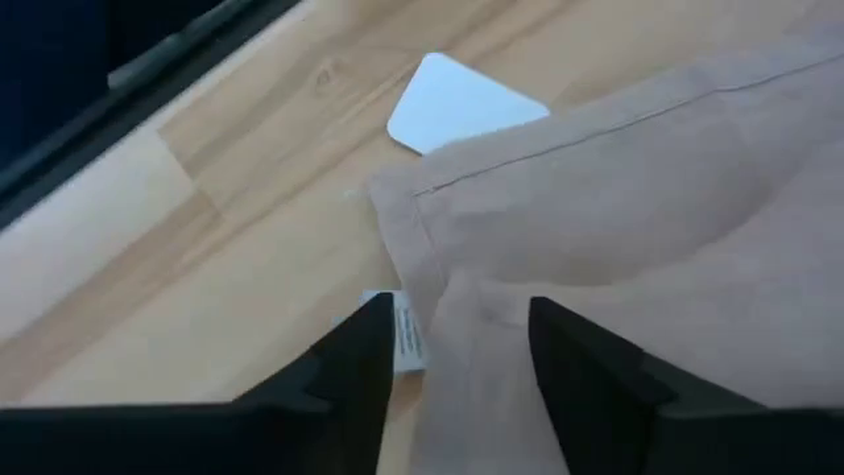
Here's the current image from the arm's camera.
### Can you tell me the distance from the gripper's fingers to the white card at pixel x=455, y=106? Roughly is fine. Tell me briefly.
Roughly 0.08 m.

### What is the depth value of the cloth at pixel x=646, y=209? Roughly is fine. Tell me briefly.
Roughly 0.14 m.

### With respect to the gripper, is the cloth at pixel x=646, y=209 located on the left or on the right? Tell me briefly.
Right for the cloth at pixel x=646, y=209.

